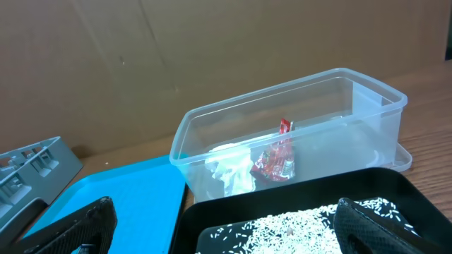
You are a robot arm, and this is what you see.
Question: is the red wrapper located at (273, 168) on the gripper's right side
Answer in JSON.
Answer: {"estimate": true}

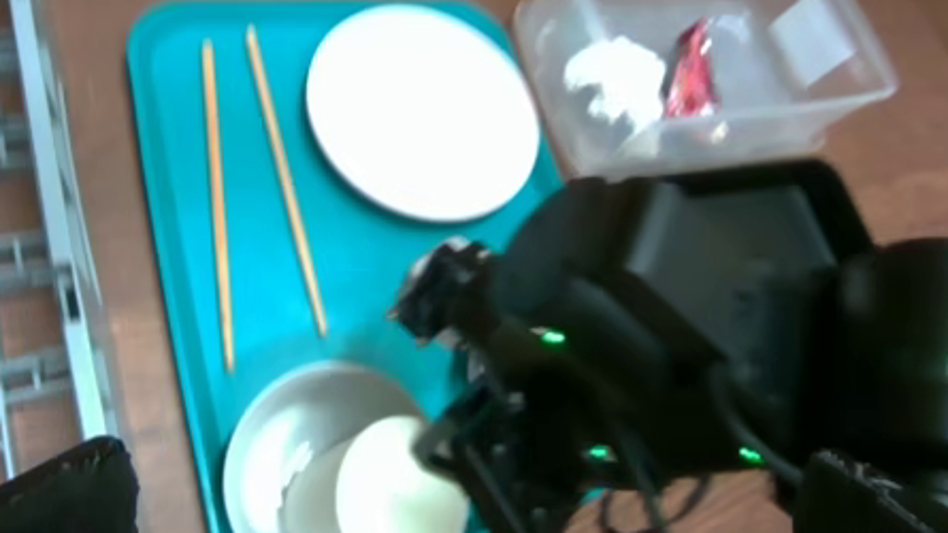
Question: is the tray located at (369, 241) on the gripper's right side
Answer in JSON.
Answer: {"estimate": false}

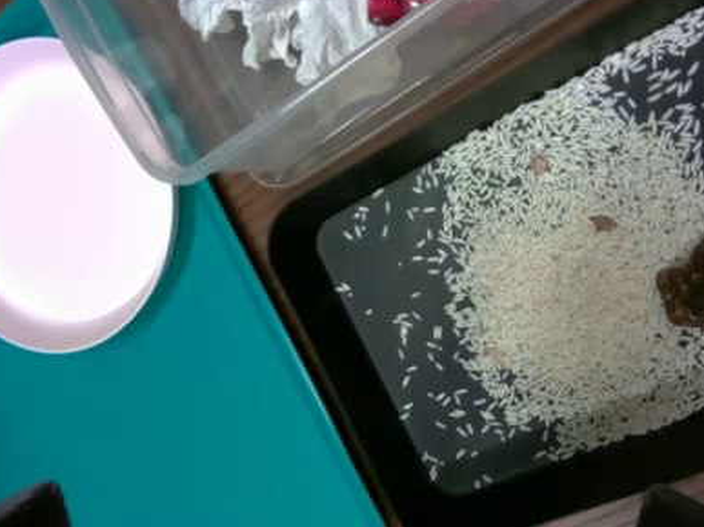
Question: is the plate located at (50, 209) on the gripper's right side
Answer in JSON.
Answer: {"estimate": false}

